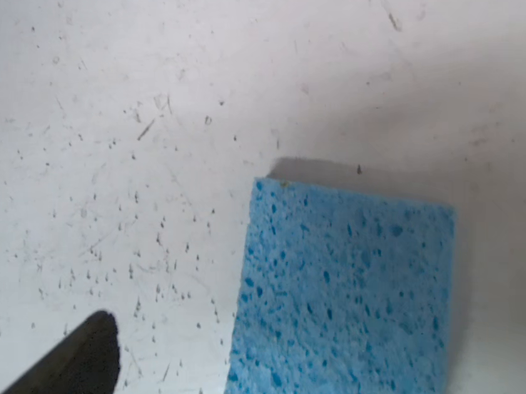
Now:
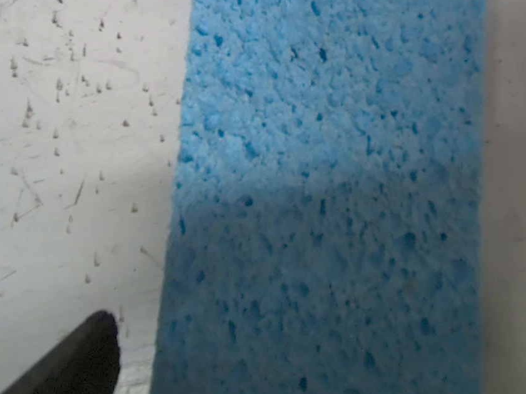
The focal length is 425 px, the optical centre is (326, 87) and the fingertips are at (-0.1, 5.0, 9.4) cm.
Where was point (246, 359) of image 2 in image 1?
out of view
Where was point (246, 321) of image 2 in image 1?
out of view
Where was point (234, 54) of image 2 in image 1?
[270, 303]
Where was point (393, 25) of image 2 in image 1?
[381, 298]
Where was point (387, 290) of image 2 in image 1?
out of view
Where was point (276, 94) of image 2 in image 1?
[295, 339]
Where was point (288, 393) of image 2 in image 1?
out of view
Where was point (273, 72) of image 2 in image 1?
[295, 321]
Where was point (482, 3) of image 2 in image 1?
[448, 291]
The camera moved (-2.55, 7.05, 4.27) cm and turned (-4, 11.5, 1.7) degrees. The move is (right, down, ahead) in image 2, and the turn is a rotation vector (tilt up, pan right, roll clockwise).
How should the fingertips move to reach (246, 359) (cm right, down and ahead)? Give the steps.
Same point in image 1: out of view, so can't triangulate
Depth ≈ 9.7 cm
Right of the camera ≈ -1.8 cm
Down from the camera ≈ 5.9 cm
Offset = (right, down, depth) − fingertips = (-1.8, 5.9, 9.7) − (-0.1, 5.0, 9.4) = (-1.7, 0.9, 0.3) cm
Between the fingers? yes
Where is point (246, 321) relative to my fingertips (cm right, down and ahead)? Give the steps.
Same point in image 1: out of view, so can't triangulate
Depth ≈ 9.8 cm
Right of the camera ≈ -1.9 cm
Down from the camera ≈ 5.1 cm
Offset = (right, down, depth) − fingertips = (-1.9, 5.1, 9.8) − (-0.1, 5.0, 9.4) = (-1.8, 0.1, 0.4) cm
Between the fingers? yes
